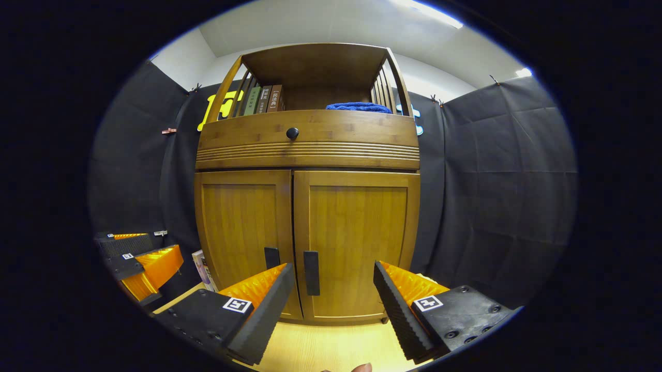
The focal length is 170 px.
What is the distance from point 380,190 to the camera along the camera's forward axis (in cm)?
34.1

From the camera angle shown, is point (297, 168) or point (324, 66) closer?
point (297, 168)

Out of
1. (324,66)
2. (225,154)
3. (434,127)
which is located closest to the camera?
(225,154)

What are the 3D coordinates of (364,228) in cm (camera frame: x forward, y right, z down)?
(34.4, 7.0, 9.4)

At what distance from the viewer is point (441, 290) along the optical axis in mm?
72

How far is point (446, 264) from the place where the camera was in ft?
2.867

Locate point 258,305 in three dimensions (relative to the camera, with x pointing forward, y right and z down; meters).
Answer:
(0.071, -0.046, 0.081)

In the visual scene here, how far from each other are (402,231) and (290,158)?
30.9 centimetres

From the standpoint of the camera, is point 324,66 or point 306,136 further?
point 324,66

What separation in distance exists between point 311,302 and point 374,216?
32.1cm

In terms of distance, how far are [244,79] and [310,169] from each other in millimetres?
575

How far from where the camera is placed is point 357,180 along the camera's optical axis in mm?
339

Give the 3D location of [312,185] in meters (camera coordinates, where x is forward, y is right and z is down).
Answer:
(0.339, -0.042, -0.010)

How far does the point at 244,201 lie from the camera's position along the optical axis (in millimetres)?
337

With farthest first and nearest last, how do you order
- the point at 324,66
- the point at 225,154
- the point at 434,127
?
the point at 434,127
the point at 324,66
the point at 225,154

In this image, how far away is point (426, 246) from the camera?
1006 mm

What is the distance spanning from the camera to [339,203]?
1.121ft

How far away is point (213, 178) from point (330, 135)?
30.4cm

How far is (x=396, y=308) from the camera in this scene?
0.235 feet

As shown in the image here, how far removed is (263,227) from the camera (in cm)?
34.1

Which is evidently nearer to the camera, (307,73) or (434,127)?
(307,73)

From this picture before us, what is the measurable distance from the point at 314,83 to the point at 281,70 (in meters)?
0.203

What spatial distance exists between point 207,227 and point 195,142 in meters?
0.772
